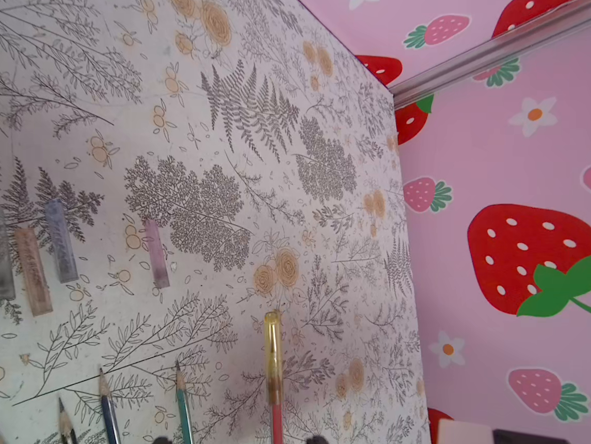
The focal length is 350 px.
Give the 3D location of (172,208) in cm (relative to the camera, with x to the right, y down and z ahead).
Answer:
(-9.8, -0.9, 26.1)

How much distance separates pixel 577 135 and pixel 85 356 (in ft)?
2.351

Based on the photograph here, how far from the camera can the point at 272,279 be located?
34.2 cm

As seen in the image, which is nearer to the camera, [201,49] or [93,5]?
[93,5]

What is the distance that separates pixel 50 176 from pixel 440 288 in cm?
65.4

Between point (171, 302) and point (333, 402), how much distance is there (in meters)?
0.241

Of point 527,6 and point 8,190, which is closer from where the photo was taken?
point 8,190

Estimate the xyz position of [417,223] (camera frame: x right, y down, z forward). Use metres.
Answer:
(0.229, 0.008, 0.719)

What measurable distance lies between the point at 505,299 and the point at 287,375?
45.6 centimetres

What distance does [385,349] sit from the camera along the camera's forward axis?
0.519 meters

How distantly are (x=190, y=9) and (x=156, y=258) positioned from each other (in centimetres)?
21.9

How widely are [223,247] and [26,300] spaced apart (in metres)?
0.154

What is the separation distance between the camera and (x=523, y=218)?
2.064 ft

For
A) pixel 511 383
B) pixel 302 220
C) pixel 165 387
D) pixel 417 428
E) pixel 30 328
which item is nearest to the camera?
pixel 30 328

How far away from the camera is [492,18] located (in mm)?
624

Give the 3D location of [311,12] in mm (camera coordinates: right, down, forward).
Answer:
(17, -286, 547)

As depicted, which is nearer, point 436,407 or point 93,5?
point 93,5

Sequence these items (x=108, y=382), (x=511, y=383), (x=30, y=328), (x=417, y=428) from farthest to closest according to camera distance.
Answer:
(x=511, y=383)
(x=417, y=428)
(x=108, y=382)
(x=30, y=328)

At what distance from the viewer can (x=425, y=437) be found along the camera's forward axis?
1.918 ft

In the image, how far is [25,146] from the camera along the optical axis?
185 mm

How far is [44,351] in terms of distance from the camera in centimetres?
17.1

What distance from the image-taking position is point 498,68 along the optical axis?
26.88 inches

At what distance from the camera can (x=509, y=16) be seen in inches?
24.67
